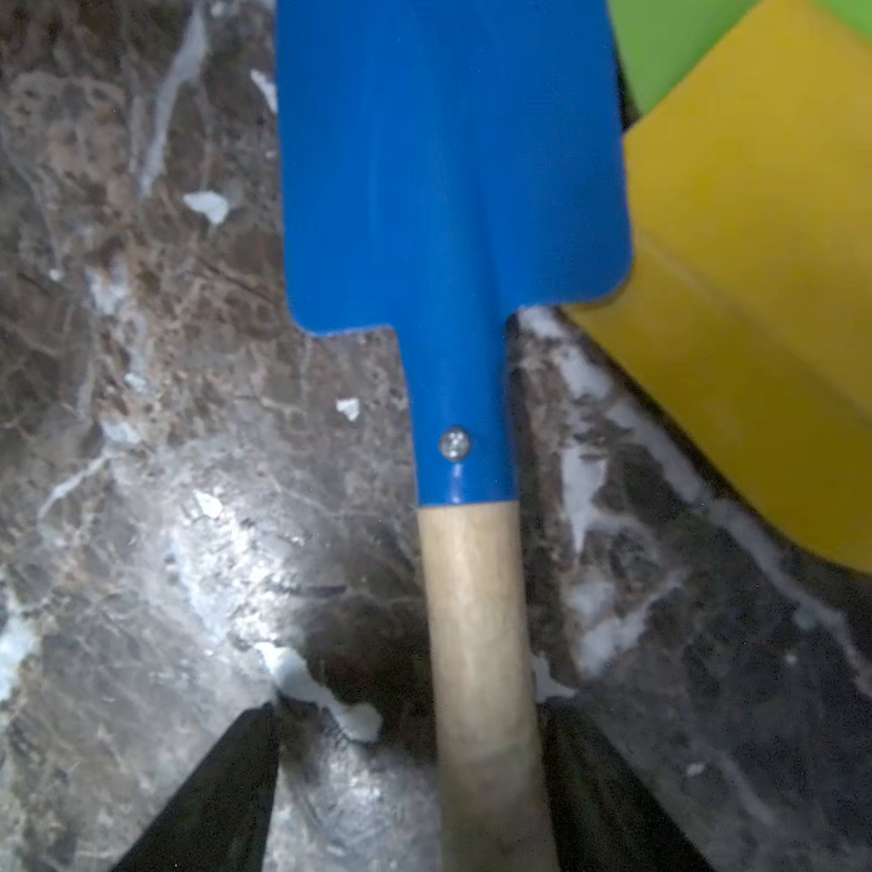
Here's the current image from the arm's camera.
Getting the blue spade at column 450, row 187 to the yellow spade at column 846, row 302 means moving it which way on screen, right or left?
Right
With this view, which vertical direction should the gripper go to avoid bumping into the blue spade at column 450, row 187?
Down
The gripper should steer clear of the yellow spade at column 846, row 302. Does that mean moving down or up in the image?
Down
